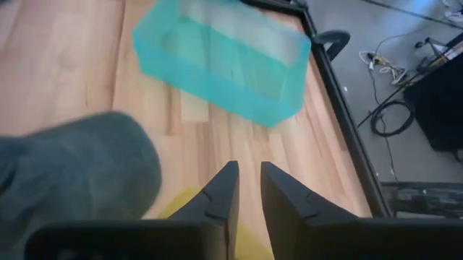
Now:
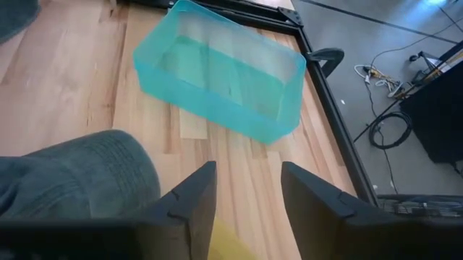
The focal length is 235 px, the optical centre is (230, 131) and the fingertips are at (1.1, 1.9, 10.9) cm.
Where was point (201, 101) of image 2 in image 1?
[203, 83]
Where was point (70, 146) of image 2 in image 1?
[72, 130]
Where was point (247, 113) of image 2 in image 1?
[250, 96]
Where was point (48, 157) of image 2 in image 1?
[49, 140]
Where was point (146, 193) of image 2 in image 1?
[146, 173]
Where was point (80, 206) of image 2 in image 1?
[81, 189]
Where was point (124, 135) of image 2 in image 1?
[126, 118]
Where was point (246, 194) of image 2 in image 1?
[247, 177]
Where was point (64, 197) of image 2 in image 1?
[64, 179]
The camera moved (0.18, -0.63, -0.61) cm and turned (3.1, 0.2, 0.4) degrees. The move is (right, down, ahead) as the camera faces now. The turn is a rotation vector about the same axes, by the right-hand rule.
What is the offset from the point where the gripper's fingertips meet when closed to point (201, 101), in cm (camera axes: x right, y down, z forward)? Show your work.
Match in image 1: (203, 83)
Lens distortion: small
Without the rotation = (203, 83) rotated by (-3.1, -0.2, -0.4) degrees = (202, 96)
Disparity in y = 96 - 101 = -5 px, too small to triangulate
Depth by eye: about 34.6 cm
Right of the camera = (x - centre x) * depth / focal length = (201 - 230) * 34.6 / 235 = -4.3 cm
Down from the camera = (y - centre y) * depth / focal length = (101 - 131) * 34.6 / 235 = -4.4 cm
Offset = (right, down, depth) - fingertips = (-4.3, -4.4, 34.6) - (1.1, 1.9, 10.9) = (-5.4, -6.3, 23.7) cm
Would the fingertips close on that exact spot? no
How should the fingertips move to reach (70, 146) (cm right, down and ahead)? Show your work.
Match in image 1: (72, 130)
Lens distortion: small
Without the rotation = (72, 130) rotated by (-3.1, -0.2, -0.4) degrees = (71, 144)
Disparity in y = 144 - 146 = -2 px, too small to triangulate
Depth by eye: about 25.6 cm
Right of the camera: about -17.6 cm
Down from the camera: about 1.7 cm
Offset = (right, down, depth) - fingertips = (-17.6, 1.7, 25.6) - (1.1, 1.9, 10.9) = (-18.7, -0.2, 14.7) cm
Would the fingertips close on that exact spot? no
